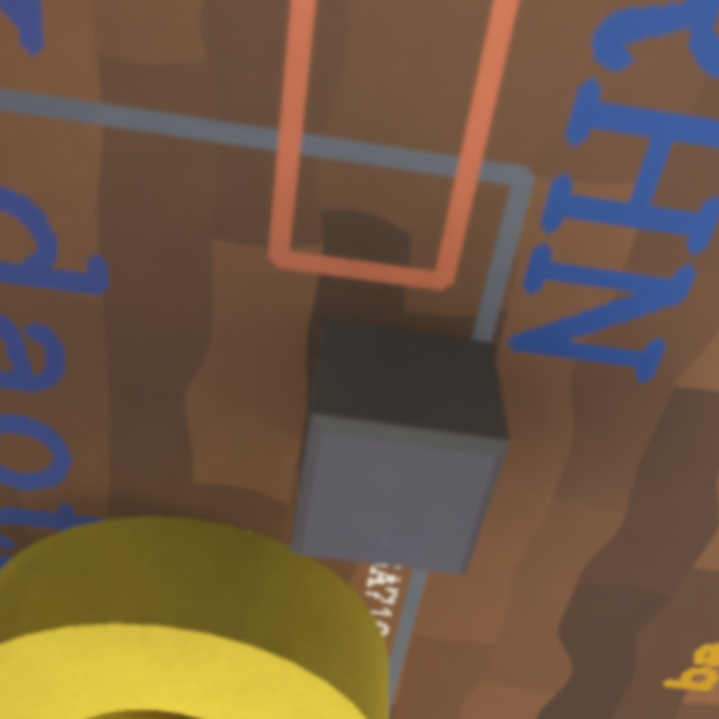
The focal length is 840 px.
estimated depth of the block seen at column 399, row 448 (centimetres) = 8.9
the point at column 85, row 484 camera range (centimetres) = 12.3
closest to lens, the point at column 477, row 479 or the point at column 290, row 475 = point at column 477, row 479
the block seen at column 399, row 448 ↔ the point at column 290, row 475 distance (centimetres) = 3.5
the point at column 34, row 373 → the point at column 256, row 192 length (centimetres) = 4.0
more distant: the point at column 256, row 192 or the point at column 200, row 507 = point at column 200, row 507
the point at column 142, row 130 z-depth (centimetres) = 9.2
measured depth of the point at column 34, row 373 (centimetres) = 11.2
